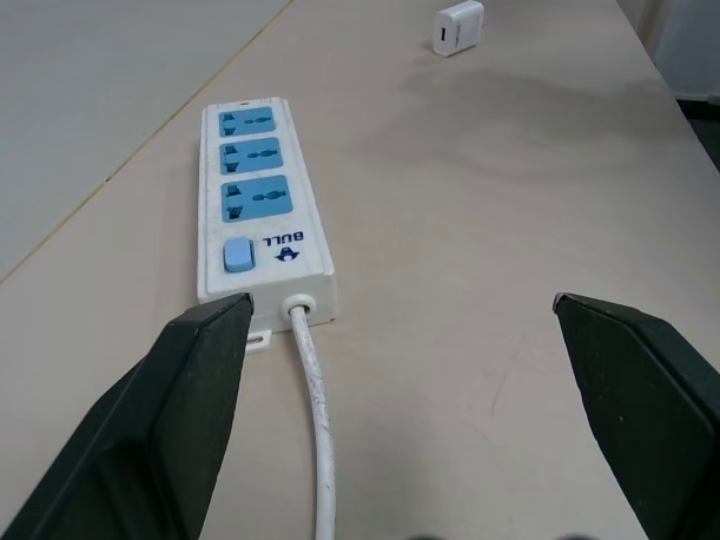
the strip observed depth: 21 cm.
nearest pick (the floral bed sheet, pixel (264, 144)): Not in frame.
